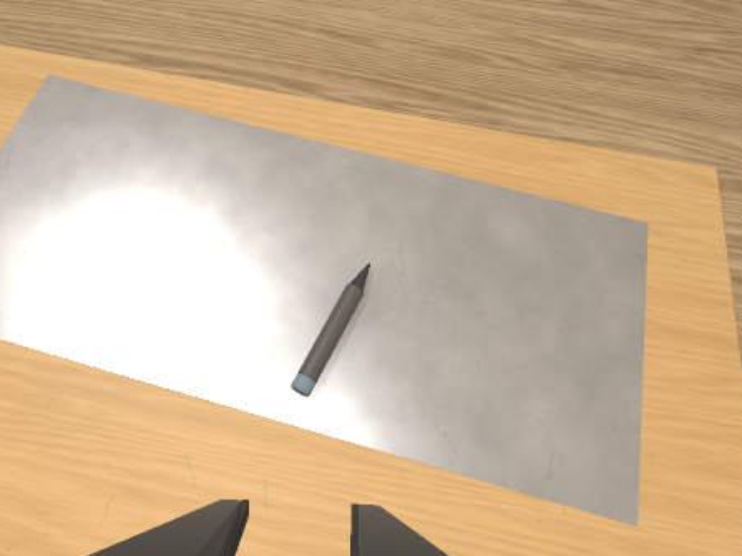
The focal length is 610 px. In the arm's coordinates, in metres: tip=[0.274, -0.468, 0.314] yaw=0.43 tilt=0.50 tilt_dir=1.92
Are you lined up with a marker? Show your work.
Marker: at (331, 334)
Spot straight below the gripper: (310, 532)
Gap right in the image ≈ 0.007 m
Gap up in the image ≈ 0.114 m
Image right, in the arm's axes = (cos(yaw), sin(yaw)) = (cos(0.43), sin(0.43)) = (0.909, 0.417)
Image up, in the arm's axes = (-sin(yaw), cos(yaw)) = (-0.417, 0.909)
Move = gap right · image right + gap up · image up = 0.007 · (0.909, 0.417) + 0.114 · (-0.417, 0.909) = (-0.041, 0.107) m
Goal = tip + move = (0.274, -0.468) + (-0.041, 0.107) = (0.233, -0.361) m
Length of the move = √((-0.041)² + 0.107²) = 0.115 m
Lined up (within 0.02 m)? 0.115 ≥ 0.02, so no
